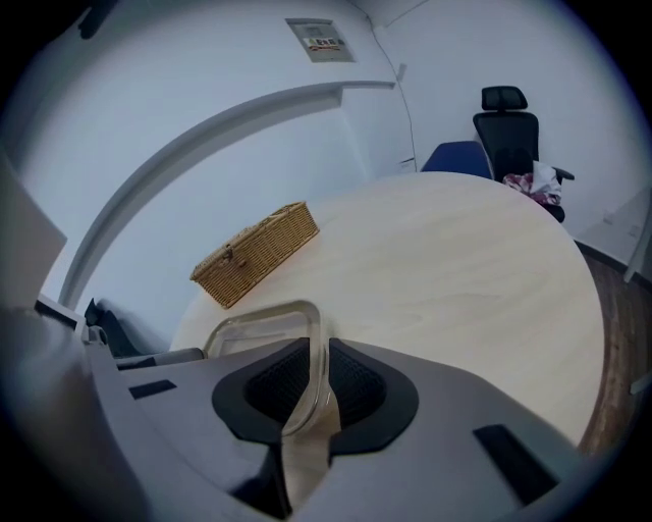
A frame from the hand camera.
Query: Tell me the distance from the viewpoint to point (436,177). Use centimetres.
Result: Its depth is about 40 centimetres.
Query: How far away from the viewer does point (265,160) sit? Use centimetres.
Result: The camera is 88 centimetres from point (265,160).
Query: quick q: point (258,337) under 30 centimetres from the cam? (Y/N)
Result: Y
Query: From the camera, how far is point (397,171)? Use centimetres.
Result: Roughly 123 centimetres.
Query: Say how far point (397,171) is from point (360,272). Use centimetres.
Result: I'd say 146 centimetres.
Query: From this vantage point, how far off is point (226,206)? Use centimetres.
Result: 88 centimetres from the camera.
